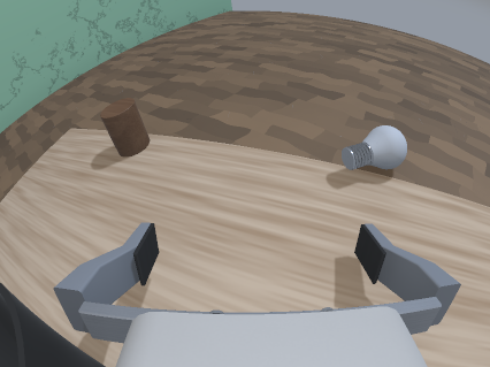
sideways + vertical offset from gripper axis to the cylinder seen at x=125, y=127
111mm left / 47mm up.
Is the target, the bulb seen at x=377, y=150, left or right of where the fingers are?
Right.
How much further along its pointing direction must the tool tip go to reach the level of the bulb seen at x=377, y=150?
52mm.
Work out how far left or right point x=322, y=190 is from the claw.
47mm right.
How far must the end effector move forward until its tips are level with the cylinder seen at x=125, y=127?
109mm.
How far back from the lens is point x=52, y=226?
194mm.
